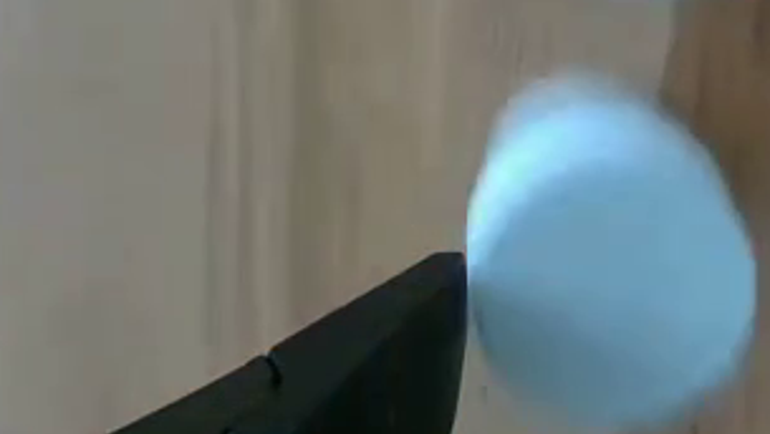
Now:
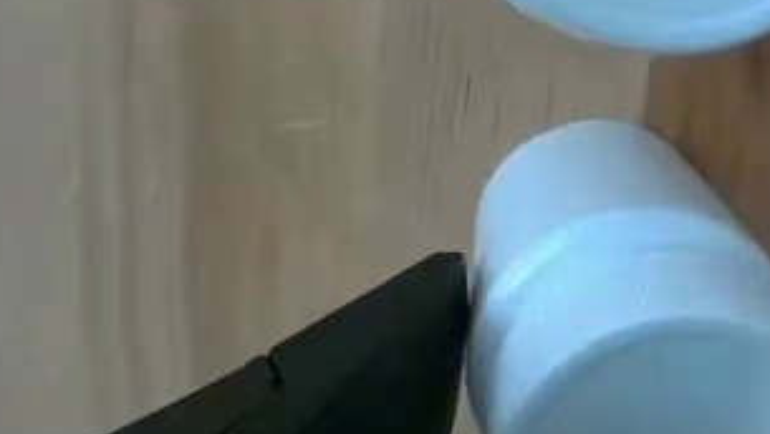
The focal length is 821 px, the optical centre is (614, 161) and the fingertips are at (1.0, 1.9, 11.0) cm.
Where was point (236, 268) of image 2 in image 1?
[327, 224]
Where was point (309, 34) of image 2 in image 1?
[391, 15]
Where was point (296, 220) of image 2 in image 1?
[377, 177]
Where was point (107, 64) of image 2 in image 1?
[229, 47]
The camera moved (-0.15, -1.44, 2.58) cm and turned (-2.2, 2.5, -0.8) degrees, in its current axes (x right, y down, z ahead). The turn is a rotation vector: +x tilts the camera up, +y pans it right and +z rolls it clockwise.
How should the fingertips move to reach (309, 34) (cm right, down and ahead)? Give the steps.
Same point in image 1: (391, 15)
Lens distortion: small
Without the rotation = (391, 15) rotated by (2.2, -2.5, 0.8) degrees = (352, -23)
Parallax in y = -23 − 34 = -57 px
Pixels from centre = -23 − 161 = -184 px
Depth = (focal length × move down − pixels from centre × move ahead) / parallax = (821 × (-1.44) − (-184) × 2.58) / (-57) = (-1182.24 − (-474.72)) / (-57) = -707.52 / (-57) = 12.4 cm
Right of the camera = (x − centre x) × depth / focal length = (309 − 614) × 12.4 / 821 = -4.6 cm
Down from the camera = (y − centre y) × depth / focal length = (34 − 161) × 12.4 / 821 = -1.9 cm
From the fingertips = (right, down, depth) − fingertips = (-4.6, -1.9, 12.4) − (1.0, 1.9, 11.0) = (-5.6, -3.8, 1.4) cm
Between the fingers? no
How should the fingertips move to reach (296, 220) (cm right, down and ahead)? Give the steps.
Same point in image 1: (377, 177)
Lens distortion: small
Without the rotation = (377, 177) rotated by (2.2, -2.5, 0.8) degrees = (338, 142)
Parallax in y = 142 − 220 = -78 px
Pixels from centre = 142 − 161 = -19 px
Depth = (focal length × move down − pixels from centre × move ahead) / parallax = (821 × (-1.44) − (-19) × 2.58) / (-78) = (-1182.24 − (-49.02)) / (-78) = -1133.22 / (-78) = 14.5 cm
Right of the camera = (x − centre x) × depth / focal length = (296 − 614) × 14.5 / 821 = -5.6 cm
Down from the camera = (y − centre y) × depth / focal length = (220 − 161) × 14.5 / 821 = 1.0 cm
From the fingertips = (right, down, depth) − fingertips = (-5.6, 1.0, 14.5) − (1.0, 1.9, 11.0) = (-6.6, -0.9, 3.5) cm
Between the fingers? no
